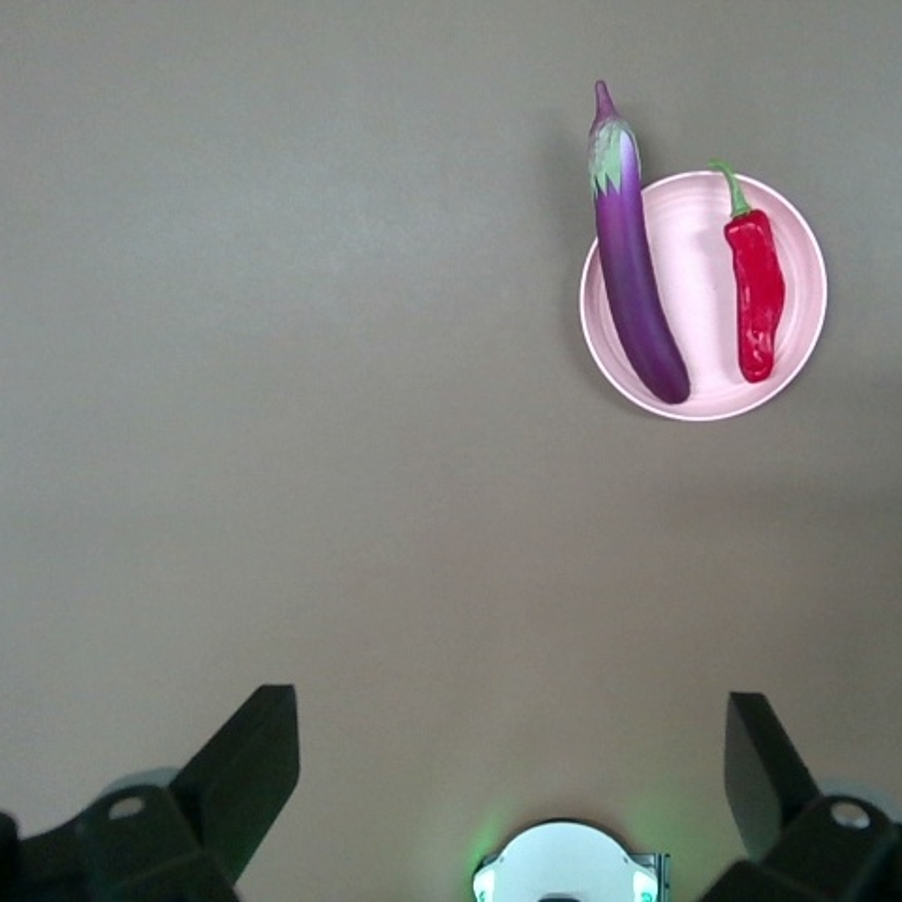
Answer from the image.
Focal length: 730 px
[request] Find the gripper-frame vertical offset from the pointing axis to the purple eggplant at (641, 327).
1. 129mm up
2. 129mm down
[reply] 1. 129mm up
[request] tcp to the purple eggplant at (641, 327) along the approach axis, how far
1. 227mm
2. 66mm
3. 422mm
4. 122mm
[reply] 3. 422mm
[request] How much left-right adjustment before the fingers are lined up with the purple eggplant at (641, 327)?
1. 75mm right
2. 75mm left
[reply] 1. 75mm right
